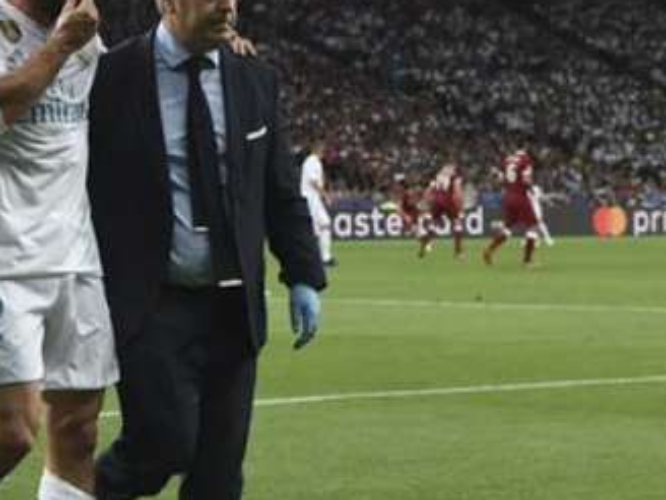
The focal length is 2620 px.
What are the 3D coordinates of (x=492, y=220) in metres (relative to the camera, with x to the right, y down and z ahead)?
(3.92, -0.72, 64.56)

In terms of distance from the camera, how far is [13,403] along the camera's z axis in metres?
7.63

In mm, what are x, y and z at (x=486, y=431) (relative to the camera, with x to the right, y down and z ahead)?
(894, 1060, 15283)

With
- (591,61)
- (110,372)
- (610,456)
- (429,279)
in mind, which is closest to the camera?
(110,372)

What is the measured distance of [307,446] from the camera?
570 inches

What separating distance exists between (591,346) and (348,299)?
901 centimetres

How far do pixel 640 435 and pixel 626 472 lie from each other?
6.35ft

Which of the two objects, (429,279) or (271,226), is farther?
(429,279)

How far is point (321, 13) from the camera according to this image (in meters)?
75.4

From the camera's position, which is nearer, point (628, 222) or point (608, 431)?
point (608, 431)

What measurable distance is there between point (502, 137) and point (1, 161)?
64016mm

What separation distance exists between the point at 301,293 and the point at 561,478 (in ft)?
15.1

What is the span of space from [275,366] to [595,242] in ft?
123

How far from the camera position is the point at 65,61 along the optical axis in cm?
750

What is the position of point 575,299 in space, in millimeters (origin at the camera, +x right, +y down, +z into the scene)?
(2908, 596, 31404)

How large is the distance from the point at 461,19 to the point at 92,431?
231ft

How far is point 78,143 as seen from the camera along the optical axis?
7.85m

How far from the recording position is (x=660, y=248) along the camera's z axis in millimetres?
52941

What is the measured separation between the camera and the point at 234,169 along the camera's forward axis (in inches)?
321

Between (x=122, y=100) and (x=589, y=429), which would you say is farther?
(x=589, y=429)

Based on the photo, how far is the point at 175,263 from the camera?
26.5 ft

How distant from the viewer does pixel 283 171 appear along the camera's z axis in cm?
843

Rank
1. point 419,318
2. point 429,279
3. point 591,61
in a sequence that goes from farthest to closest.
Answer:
point 591,61 → point 429,279 → point 419,318
